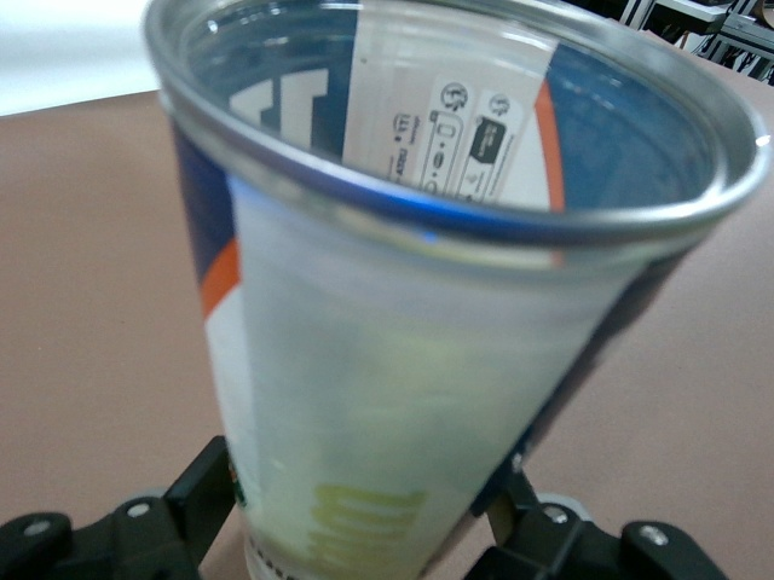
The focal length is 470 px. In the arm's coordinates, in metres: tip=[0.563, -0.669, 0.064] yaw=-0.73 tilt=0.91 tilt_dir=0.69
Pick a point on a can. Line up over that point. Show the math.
Can: pixel (399, 303)
Spot straight below the gripper: (343, 536)
Gap right in the image: about -0.008 m (measured parallel to the ground, though from here the point appears right of the landing spot)
Gap up in the image: about -0.026 m (measured parallel to the ground, though from here the point appears above the landing spot)
Image right, in the arm's axes = (cos(yaw), sin(yaw)) = (cos(-0.73), sin(-0.73)) = (0.745, -0.667)
Image up, in the arm's axes = (-sin(yaw), cos(yaw)) = (0.667, 0.745)
Move = gap right * image right + gap up * image up = -0.008 * (0.745, -0.667) + (-0.026) * (0.667, 0.745) = (-0.023, -0.014) m
New position = tip + move = (0.563, -0.669) + (-0.023, -0.014) = (0.540, -0.683) m
Length of the move = sqrt((-0.023)^2 + (-0.014)^2) = 0.027 m
Already lined up (within 0.02 m)? 0.027 >= 0.02, so no
